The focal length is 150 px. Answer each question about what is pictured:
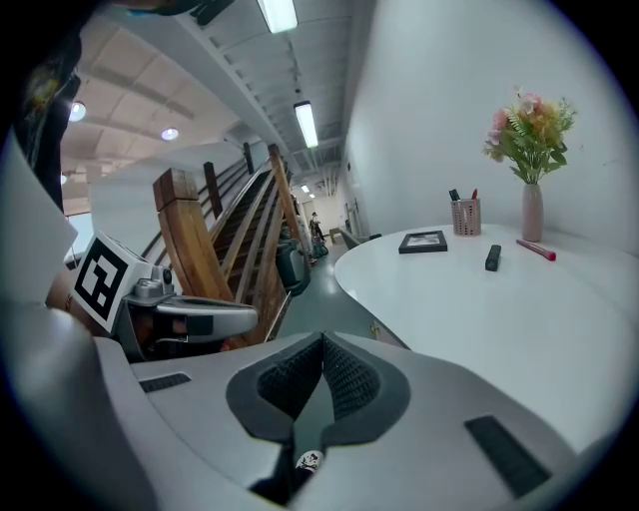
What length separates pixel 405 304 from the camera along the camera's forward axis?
186 mm

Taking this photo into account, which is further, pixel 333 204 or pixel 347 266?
pixel 333 204

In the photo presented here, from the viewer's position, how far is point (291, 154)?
3105mm

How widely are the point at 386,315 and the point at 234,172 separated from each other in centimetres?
481.7

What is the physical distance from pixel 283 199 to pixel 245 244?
3.799 feet

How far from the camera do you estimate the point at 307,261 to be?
257.2 centimetres

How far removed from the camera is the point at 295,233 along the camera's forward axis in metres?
2.765

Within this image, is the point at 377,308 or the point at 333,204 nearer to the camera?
the point at 377,308

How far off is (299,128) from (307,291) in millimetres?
2962

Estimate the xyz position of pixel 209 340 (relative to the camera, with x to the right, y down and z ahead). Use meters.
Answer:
(-0.106, 0.082, 0.112)

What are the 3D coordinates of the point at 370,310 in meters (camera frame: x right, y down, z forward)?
(0.069, 0.079, 0.199)

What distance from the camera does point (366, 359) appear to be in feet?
0.205

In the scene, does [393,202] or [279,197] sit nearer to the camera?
[393,202]

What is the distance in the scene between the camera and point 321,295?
1.935m

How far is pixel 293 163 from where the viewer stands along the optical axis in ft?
11.615

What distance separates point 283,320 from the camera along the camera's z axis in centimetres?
159.3

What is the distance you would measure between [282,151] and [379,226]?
102.53 inches
